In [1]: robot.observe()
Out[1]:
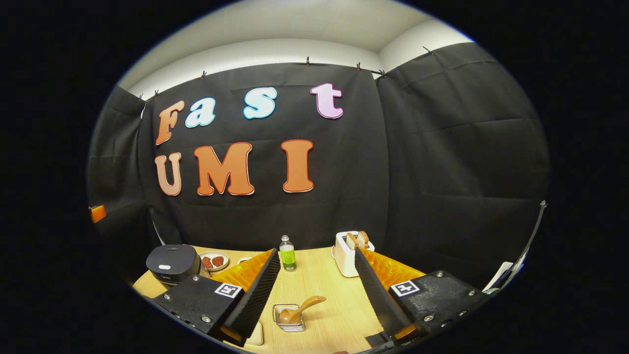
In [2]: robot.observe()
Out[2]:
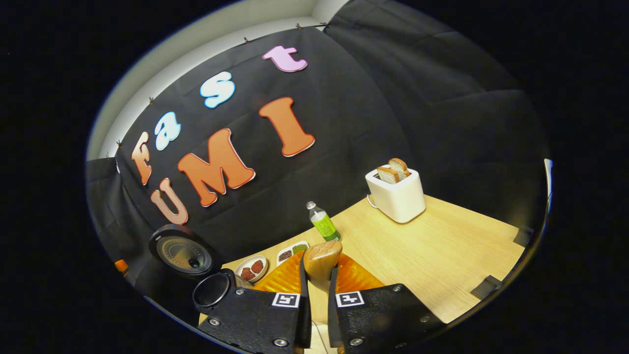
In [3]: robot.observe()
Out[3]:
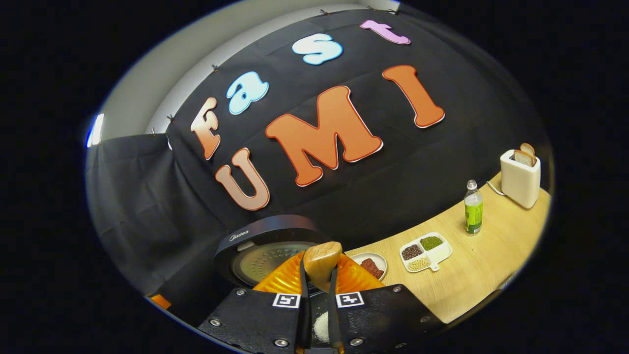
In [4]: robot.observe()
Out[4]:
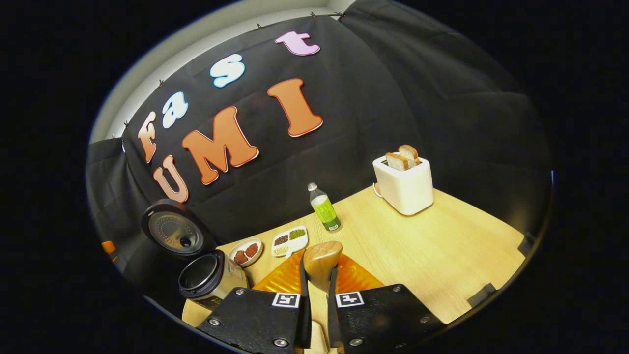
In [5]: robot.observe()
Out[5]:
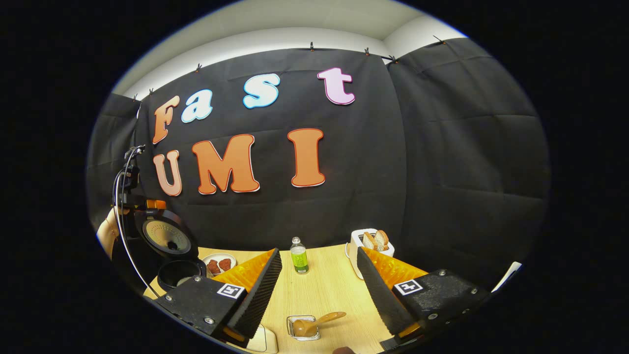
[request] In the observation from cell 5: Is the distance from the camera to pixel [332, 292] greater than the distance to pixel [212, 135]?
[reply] No
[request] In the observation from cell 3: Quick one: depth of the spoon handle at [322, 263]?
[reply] 9.9cm
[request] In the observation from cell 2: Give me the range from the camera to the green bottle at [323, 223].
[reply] 52.9cm
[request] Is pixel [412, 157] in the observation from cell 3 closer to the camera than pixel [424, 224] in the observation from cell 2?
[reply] No
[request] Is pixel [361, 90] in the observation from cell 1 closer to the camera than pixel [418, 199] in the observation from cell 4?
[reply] No
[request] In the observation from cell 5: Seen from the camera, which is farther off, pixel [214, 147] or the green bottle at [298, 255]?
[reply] Pixel [214, 147]
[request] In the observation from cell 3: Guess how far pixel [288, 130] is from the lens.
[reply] 58.1cm
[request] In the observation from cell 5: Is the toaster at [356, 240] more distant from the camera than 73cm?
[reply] No
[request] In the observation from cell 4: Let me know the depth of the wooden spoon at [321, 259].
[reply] 9.9cm
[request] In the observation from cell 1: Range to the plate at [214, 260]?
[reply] 60.8cm
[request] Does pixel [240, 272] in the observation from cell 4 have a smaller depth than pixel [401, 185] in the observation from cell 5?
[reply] Yes
